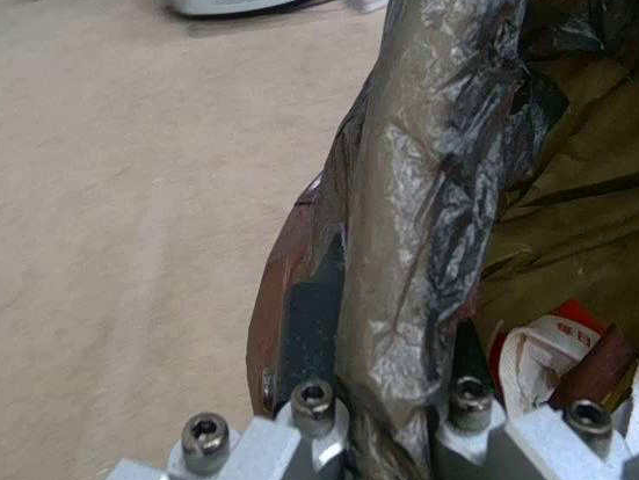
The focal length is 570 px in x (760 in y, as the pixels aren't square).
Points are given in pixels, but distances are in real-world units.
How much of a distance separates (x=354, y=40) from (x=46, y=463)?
86.0 cm

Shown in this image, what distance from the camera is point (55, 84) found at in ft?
3.942

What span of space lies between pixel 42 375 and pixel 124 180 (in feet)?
1.057

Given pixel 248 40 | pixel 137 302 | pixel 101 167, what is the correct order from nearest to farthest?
pixel 137 302 → pixel 101 167 → pixel 248 40

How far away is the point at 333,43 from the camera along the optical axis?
3.956 feet

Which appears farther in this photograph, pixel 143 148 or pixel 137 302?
pixel 143 148

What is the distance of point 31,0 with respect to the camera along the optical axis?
1545mm

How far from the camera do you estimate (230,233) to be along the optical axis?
0.850 meters

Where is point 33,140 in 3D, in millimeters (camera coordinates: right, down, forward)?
(-537, -139, 1057)

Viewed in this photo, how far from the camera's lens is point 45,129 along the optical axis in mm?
1085

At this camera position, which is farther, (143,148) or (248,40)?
(248,40)

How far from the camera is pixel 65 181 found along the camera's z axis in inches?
38.03

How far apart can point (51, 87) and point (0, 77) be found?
6.06 inches

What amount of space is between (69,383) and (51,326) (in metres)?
0.090

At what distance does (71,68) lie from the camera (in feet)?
4.055

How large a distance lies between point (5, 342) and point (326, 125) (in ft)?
1.841

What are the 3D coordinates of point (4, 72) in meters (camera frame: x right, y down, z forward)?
(-0.707, -0.282, 1.258)

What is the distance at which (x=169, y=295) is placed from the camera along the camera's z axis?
2.557 ft

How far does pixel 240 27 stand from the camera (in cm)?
129.5

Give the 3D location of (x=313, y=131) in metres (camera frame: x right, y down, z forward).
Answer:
(-0.010, -0.144, 1.005)

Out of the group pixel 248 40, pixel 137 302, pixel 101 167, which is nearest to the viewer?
pixel 137 302

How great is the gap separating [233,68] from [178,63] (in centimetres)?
13.0
